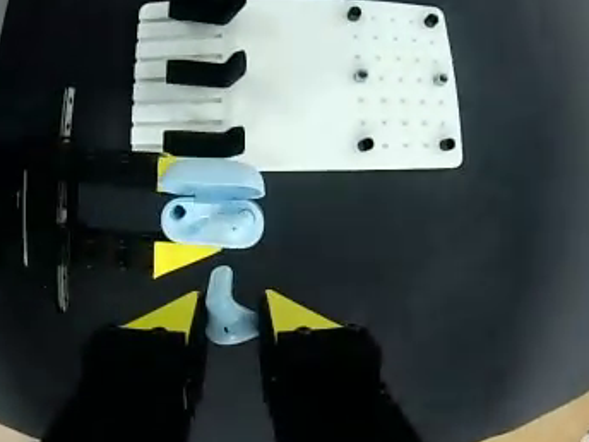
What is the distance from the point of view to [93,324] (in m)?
0.30

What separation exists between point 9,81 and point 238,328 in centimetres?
36.1

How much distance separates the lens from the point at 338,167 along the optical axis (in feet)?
0.98

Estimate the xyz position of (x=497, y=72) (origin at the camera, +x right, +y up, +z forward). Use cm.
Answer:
(21.6, 14.1, 31.1)

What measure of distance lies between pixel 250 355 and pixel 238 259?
0.09 meters

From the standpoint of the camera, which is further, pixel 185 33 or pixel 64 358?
pixel 64 358

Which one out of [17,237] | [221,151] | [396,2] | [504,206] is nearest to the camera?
[17,237]

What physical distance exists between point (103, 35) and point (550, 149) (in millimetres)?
482

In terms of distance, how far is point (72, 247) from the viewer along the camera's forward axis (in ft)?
0.58

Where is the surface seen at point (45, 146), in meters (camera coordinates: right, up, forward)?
(-0.135, 0.037, 0.161)

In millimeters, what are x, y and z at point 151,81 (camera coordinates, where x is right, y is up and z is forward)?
(-122, 119, 278)

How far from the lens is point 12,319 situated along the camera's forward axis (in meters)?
0.29

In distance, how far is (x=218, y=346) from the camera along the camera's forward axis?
0.31m

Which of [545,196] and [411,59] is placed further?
[545,196]

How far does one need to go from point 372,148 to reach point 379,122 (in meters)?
0.03

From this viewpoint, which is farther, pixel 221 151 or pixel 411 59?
pixel 411 59

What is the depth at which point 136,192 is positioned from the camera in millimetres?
290

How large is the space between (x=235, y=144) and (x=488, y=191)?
245 millimetres

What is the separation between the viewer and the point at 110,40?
0.905 feet

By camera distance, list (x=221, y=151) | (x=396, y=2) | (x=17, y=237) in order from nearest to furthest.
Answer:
(x=17, y=237)
(x=221, y=151)
(x=396, y=2)

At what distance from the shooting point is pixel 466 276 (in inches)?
12.79

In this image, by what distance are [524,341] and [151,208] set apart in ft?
1.39

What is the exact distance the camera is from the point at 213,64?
26.4cm
